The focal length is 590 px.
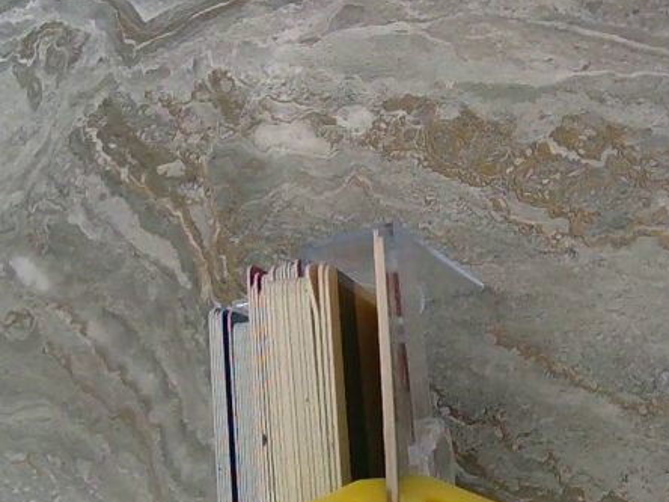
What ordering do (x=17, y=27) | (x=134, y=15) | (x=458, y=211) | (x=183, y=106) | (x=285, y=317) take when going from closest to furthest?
(x=285, y=317) < (x=458, y=211) < (x=183, y=106) < (x=134, y=15) < (x=17, y=27)

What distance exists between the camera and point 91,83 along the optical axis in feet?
1.05

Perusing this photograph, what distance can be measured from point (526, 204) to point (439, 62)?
0.227ft

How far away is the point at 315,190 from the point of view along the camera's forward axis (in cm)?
24.8

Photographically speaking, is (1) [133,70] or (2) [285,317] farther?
(1) [133,70]

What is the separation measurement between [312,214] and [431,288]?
0.203 feet

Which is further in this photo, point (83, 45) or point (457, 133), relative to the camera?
point (83, 45)

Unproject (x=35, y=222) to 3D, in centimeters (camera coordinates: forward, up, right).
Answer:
(31.8, 1.4, -15.4)

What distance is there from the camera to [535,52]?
218 millimetres

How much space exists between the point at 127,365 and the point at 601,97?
0.748 ft

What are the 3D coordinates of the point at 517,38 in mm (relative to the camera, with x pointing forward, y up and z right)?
(222, 81, 70)

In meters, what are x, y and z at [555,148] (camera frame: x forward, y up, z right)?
(0.207, 0.037, 0.079)

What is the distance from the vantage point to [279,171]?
25.8cm

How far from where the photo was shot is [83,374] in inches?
11.19

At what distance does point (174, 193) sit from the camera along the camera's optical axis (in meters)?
0.28

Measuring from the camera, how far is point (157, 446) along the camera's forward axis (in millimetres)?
258

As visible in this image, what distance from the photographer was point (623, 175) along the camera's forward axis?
19.5cm

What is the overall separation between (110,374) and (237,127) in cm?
12.7

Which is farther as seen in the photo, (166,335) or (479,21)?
(166,335)

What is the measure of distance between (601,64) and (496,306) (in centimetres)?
9.5

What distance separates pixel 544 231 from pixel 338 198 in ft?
0.28

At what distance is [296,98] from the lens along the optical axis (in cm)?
26.1

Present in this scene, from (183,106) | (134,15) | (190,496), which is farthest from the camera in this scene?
(134,15)
